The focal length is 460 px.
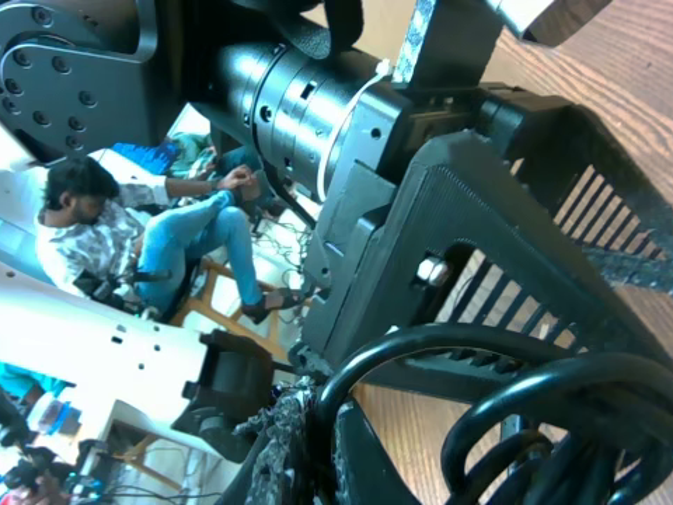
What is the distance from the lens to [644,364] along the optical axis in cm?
8.5

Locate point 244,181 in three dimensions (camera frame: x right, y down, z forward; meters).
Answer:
(-0.413, -0.319, 2.044)

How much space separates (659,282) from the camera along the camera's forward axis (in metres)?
0.169

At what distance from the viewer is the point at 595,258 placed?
0.181m

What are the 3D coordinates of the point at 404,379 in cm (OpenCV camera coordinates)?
(1.7, 3.1, 11.1)

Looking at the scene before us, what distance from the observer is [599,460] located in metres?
0.096

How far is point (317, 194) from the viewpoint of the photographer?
167 millimetres

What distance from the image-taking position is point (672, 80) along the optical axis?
359mm

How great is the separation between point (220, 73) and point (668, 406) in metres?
0.172

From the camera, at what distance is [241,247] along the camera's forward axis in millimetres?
1943

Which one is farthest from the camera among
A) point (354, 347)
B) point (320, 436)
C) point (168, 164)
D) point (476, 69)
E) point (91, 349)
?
point (168, 164)

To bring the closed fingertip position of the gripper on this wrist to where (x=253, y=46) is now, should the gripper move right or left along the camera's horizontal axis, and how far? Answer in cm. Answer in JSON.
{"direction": "left", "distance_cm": 3.0}

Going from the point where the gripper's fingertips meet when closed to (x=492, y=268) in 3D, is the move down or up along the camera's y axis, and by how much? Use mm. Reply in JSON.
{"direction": "up", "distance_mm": 31}

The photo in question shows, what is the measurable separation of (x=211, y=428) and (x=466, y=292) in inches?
12.16

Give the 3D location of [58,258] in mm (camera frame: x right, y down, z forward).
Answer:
(-1060, 24, 1713)

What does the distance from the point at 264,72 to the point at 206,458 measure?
288.4 centimetres

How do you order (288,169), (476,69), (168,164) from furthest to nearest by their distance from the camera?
(168,164)
(288,169)
(476,69)

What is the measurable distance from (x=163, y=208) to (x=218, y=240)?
0.376m

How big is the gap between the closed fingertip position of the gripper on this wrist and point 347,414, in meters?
0.016

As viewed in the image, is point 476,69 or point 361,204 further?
point 476,69

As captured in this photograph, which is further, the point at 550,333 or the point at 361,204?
the point at 361,204

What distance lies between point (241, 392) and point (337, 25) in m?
0.289

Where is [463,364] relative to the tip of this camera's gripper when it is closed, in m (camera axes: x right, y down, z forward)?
(0.032, -0.008, 0.015)

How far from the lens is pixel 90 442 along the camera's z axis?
1339 millimetres

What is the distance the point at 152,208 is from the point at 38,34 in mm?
2063

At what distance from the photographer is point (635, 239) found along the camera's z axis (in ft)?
0.559

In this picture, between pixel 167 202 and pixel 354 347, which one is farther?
pixel 167 202
